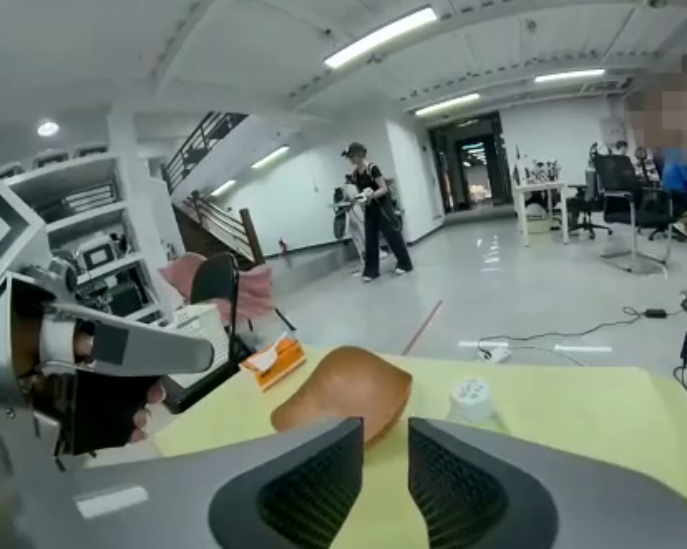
How far away does pixel [287, 135] sit from the point where this was shot in metres? Answer in JSON. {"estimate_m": 5.06}
How far away does pixel [402, 322] sit from the point where this was shot in metres? Answer in JSON. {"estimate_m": 1.68}
How far away does pixel [341, 83] sit from the point where this was shot in metres? Answer in JSON. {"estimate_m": 3.16}
How far away does pixel [387, 306] sit from the point where this was shot in metres? Answer in JSON. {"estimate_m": 2.06}
How far away does pixel [515, 262] sit from the point where this was shot in metres? Answer in JSON. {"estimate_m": 2.14}
